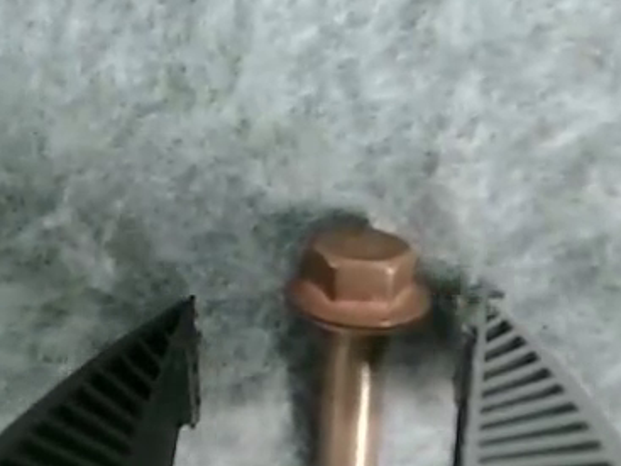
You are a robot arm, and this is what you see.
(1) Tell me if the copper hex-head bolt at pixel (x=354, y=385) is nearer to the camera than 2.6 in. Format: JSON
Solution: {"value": false}
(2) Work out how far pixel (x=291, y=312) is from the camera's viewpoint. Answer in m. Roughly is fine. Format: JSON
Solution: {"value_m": 0.12}
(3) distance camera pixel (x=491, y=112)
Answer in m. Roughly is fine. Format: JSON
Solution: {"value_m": 0.11}
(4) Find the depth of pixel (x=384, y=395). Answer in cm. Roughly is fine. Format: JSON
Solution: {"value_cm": 12}
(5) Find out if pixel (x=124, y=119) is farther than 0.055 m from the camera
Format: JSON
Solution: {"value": true}
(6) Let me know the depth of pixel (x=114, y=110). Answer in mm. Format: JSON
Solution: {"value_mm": 109}
